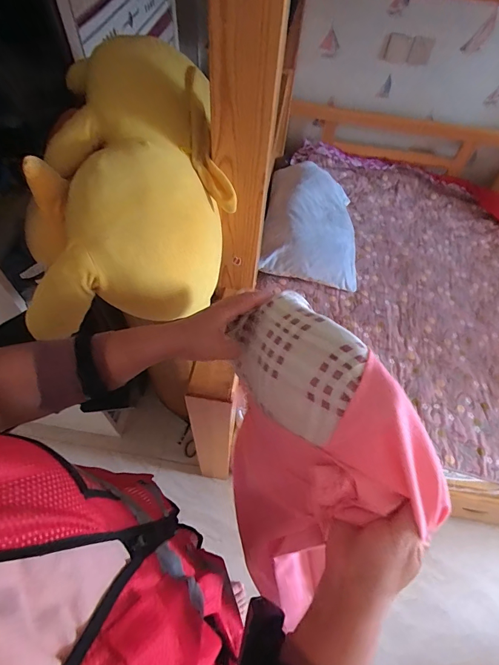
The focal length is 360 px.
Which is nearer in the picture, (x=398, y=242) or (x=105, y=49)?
(x=105, y=49)

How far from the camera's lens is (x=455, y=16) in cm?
133.2

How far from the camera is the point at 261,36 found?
0.46 metres

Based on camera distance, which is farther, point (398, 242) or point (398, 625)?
point (398, 242)

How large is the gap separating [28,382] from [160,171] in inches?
14.15

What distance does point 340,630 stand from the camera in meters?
0.29

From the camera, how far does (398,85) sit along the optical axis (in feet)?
4.99

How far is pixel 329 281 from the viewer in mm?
1322

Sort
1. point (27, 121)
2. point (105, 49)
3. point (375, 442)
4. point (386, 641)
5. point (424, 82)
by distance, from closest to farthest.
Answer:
point (375, 442) → point (105, 49) → point (27, 121) → point (386, 641) → point (424, 82)

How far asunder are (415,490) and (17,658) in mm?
292

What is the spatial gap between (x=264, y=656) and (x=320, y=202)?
1.34 metres

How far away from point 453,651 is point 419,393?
0.78m

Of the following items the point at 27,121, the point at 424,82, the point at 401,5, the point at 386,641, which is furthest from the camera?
the point at 424,82

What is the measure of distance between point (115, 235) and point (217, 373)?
1.074ft

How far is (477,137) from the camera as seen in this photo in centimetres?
163.8

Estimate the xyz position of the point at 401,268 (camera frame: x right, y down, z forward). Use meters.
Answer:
(0.606, -0.255, 1.438)

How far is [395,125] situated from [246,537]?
182.6 cm

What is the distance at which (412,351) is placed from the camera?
4.044 ft

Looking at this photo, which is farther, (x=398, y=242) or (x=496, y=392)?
(x=398, y=242)

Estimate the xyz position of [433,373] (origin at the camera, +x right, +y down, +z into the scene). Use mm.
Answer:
(614, 138, 1199)

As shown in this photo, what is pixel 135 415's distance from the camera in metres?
1.37

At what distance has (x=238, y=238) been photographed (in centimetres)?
75.4

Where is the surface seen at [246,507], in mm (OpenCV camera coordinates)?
(-5, 246, 507)
